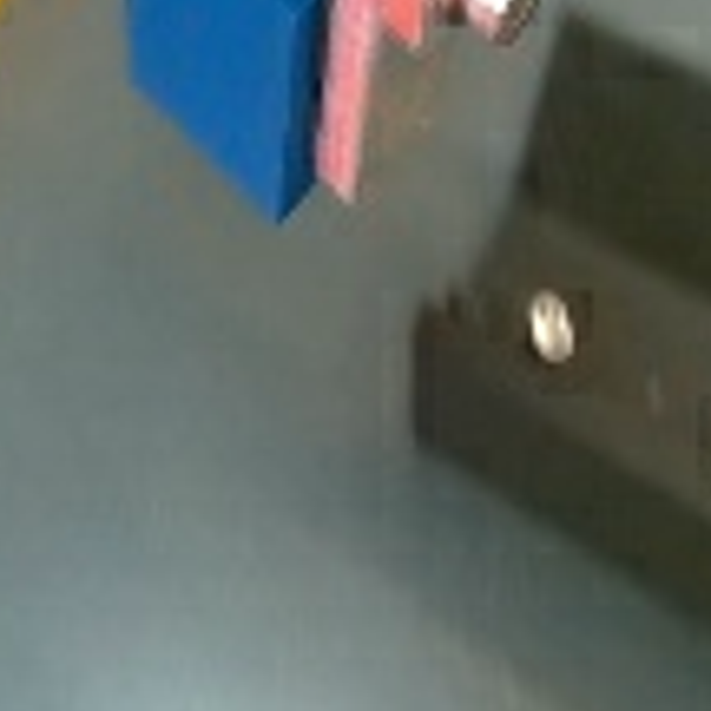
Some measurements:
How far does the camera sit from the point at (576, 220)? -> Approx. 28.1cm.
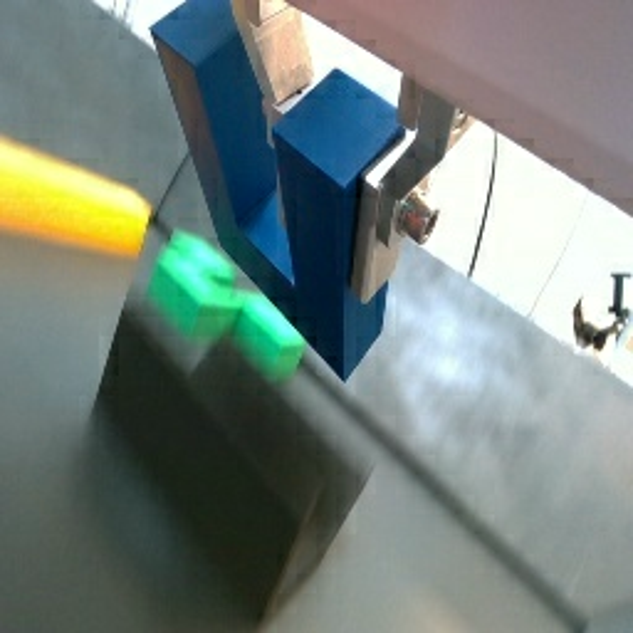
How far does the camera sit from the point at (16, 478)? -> Approx. 14.5cm.
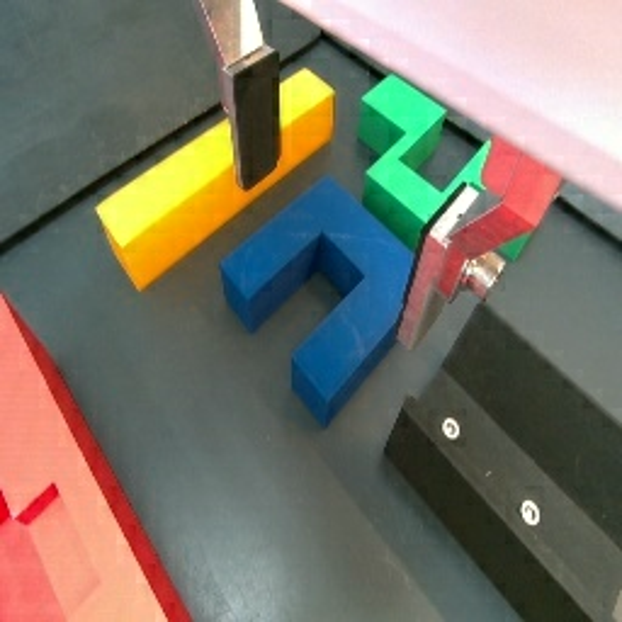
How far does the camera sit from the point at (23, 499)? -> Approx. 15.8cm.
